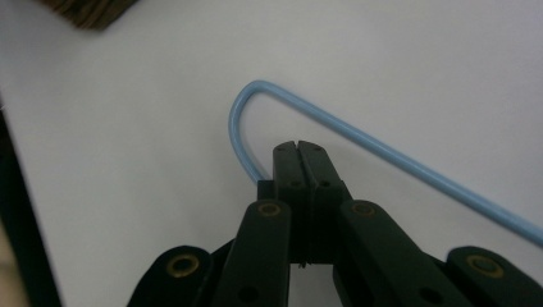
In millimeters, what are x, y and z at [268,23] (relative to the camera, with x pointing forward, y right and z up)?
(125, -1, 59)

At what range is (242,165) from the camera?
4.60 inches

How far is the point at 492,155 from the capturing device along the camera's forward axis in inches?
3.72

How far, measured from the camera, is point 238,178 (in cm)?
11.7

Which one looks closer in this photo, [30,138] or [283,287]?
[283,287]

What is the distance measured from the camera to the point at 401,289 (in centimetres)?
4.5

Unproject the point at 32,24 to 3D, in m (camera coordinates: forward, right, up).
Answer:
(0.166, -0.142, 0.077)

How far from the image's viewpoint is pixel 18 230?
14.5 centimetres

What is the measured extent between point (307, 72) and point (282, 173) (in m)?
0.055

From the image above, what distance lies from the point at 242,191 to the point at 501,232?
0.091 meters

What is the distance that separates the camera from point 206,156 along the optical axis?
0.403 ft

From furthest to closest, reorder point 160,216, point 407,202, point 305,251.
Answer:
point 160,216
point 407,202
point 305,251

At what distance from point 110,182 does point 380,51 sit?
13.5 cm

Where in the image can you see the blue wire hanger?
(357,137)

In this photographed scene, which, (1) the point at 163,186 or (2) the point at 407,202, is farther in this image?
(1) the point at 163,186

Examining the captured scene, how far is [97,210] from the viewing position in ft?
0.437

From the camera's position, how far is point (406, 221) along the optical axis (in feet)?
0.323

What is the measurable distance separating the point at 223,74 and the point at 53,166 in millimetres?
104
